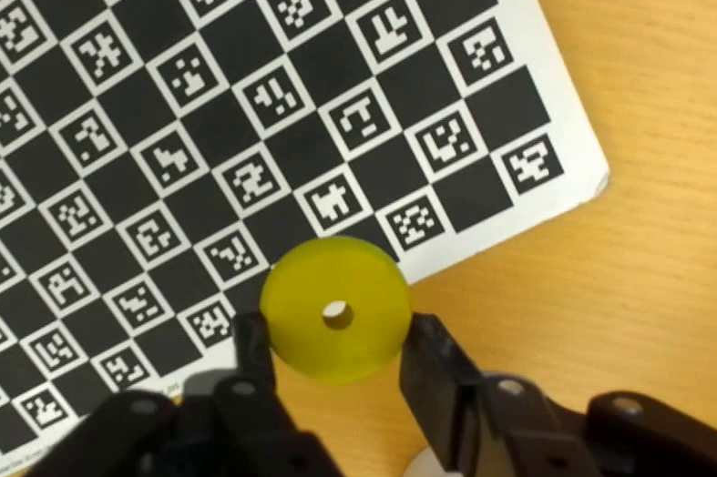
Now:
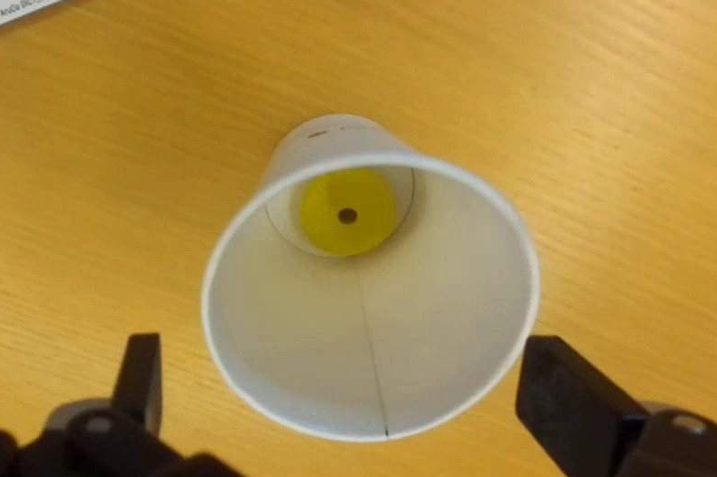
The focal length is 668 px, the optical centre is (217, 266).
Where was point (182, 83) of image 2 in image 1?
hidden
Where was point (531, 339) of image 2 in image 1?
on the gripper
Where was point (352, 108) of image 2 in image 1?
hidden
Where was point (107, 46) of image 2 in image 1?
hidden
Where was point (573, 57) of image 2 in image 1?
out of view
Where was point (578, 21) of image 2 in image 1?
out of view
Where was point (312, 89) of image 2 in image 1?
hidden
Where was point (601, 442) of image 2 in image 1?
on the gripper
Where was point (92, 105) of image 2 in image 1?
hidden
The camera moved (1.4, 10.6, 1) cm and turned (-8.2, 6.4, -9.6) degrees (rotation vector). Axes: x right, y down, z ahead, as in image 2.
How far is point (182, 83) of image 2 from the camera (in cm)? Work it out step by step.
Match in image 1: hidden, so can't triangulate
Depth ≈ 26.7 cm
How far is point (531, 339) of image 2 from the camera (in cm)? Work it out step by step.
Match in image 1: it moves with the camera, so can't triangulate
Depth ≈ 15.5 cm
